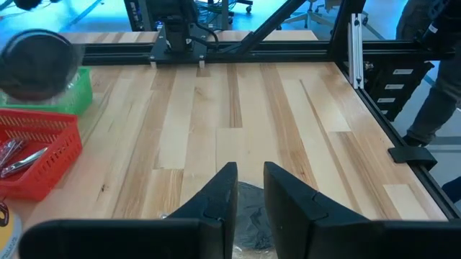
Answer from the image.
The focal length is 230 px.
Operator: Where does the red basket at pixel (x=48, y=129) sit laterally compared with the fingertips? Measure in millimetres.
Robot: Left 277 millimetres
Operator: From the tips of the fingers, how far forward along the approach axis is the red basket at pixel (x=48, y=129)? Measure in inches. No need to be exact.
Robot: 9 inches
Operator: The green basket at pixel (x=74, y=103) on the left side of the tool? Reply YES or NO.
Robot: YES
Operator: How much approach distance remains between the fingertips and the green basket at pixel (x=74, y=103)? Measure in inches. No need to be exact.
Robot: 11 inches
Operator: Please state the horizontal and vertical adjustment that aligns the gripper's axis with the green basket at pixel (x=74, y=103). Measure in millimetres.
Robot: Left 266 millimetres, down 28 millimetres
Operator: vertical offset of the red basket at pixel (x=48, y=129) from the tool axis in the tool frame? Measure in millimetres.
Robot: Down 55 millimetres
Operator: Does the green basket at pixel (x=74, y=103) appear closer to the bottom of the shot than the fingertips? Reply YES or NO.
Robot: NO
